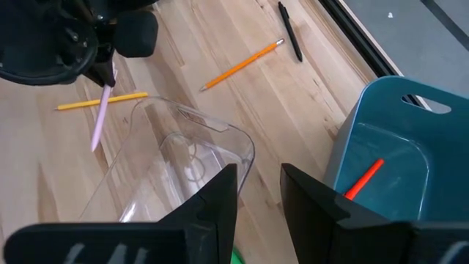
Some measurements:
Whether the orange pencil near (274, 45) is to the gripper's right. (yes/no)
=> yes
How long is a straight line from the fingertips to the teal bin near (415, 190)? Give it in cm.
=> roughly 38.6 cm
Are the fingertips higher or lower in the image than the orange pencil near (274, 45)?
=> lower
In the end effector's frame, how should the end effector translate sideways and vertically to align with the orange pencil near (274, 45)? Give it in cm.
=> 5.8 cm right and 5.3 cm up
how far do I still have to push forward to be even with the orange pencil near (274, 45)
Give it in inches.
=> roughly 15.6 in
